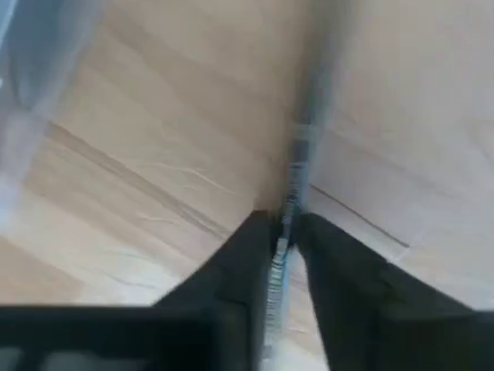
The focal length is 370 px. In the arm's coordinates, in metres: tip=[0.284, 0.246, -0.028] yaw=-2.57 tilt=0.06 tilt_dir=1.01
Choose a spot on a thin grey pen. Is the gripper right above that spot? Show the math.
Thin grey pen: at (286, 217)
Where the gripper would land: (288, 227)
Gap right in the picture ~ -0.001 m
Gap up in the picture ~ 0.011 m
Picture right, in the arm's axes = (cos(yaw), sin(yaw)) = (cos(-2.57), sin(-2.57)) = (-0.841, -0.541)
Picture up, in the arm's axes = (-sin(yaw), cos(yaw)) = (0.541, -0.841)
Move = gap right * picture right + gap up * picture up = -0.001 * (-0.841, -0.541) + 0.011 * (0.541, -0.841) = (0.007, -0.009) m
New position = tip + move = (0.284, 0.246) + (0.007, -0.009) = (0.291, 0.237) m
Length of the move = sqrt(0.007**2 + (-0.009)**2) = 0.011 m
Lined up (within 0.02 m)? 0.011 < 0.02, so yes
